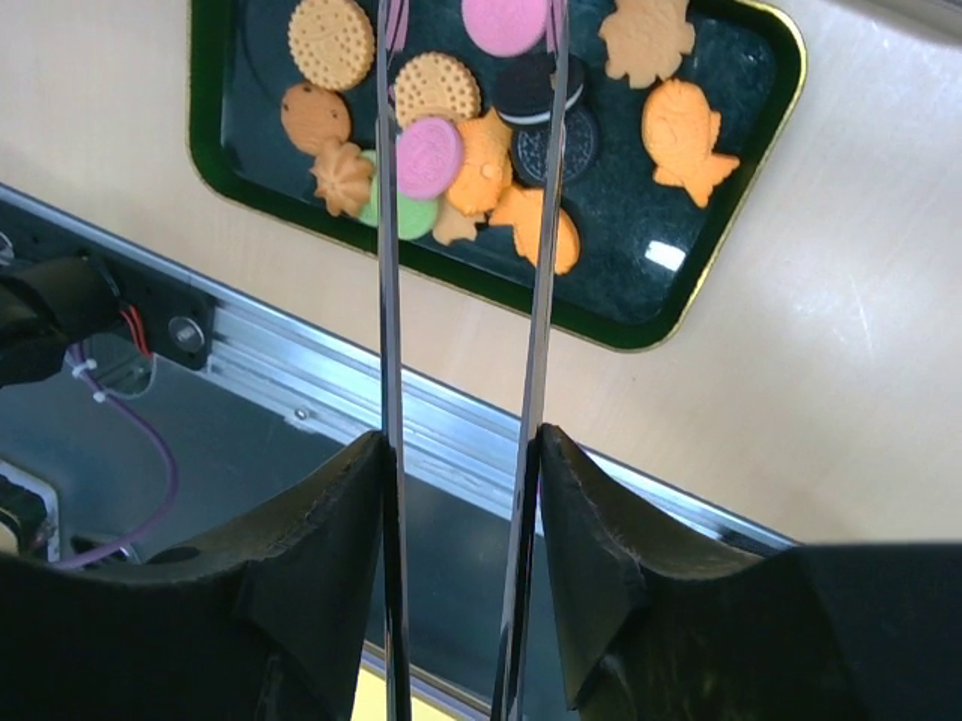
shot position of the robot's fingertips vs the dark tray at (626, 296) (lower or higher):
lower
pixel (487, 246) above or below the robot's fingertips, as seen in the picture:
above
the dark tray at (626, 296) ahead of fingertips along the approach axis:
17 cm
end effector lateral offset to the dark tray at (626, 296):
right by 9 cm
